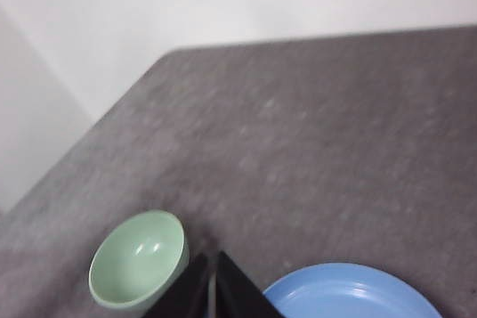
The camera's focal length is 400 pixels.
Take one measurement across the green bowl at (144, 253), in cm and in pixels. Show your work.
Real size ≈ 13.9 cm
Edge pixels: (100, 303), (176, 218)
Apparent size = √((176 - 100)² + (303 - 218)²) = 114 px
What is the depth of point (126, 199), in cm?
68.1
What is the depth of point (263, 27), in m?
0.854
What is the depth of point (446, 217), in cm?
42.9
